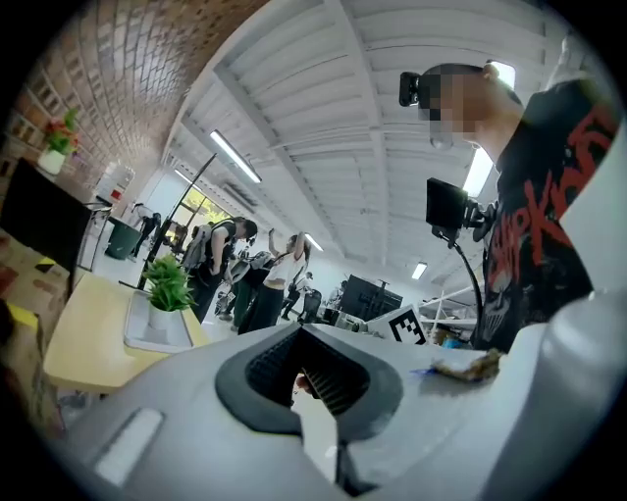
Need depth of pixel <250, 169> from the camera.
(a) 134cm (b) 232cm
(b)
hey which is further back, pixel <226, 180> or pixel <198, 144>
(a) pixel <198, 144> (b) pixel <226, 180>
(b)
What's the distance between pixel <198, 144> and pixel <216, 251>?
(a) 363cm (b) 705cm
(a)
